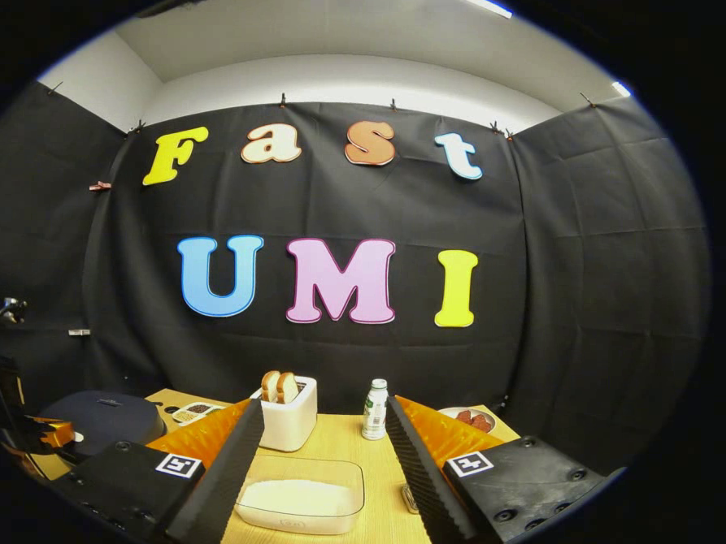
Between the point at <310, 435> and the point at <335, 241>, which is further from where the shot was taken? The point at <335, 241>
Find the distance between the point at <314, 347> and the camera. Around 0.788 m
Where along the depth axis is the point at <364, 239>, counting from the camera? Around 0.869 m
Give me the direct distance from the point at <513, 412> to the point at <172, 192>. Around 1.701 m
